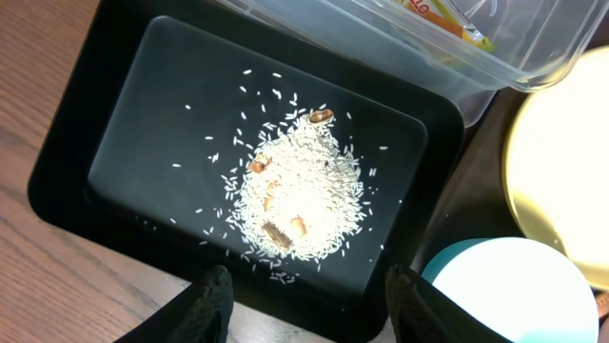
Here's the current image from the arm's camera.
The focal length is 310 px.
Query: How far is the black tray @ (79, 205) in front of your fingers, counting only the direction they point (centimeters)?
Result: approximately 13.9 cm
Query: Tell me the sideways distance I'd have to cover to line up with the black tray @ (79, 205). Give it in centimeters.
Result: left 18.4 cm
